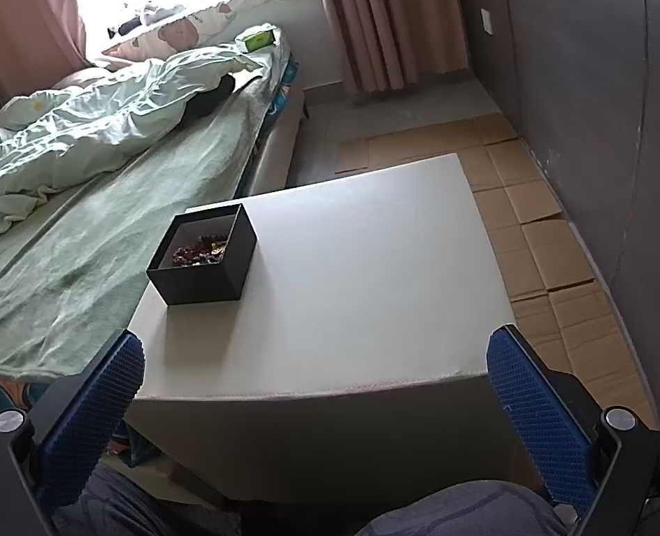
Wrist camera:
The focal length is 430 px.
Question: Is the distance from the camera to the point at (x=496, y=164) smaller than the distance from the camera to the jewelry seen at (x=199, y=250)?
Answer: no

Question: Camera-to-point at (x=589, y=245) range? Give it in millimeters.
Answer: 930 mm

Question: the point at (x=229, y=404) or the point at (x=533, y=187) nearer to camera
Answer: the point at (x=229, y=404)

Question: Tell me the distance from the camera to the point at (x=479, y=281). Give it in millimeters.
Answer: 415 mm

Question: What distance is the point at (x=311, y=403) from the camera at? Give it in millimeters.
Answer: 376 mm

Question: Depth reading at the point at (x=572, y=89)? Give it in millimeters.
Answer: 820 mm

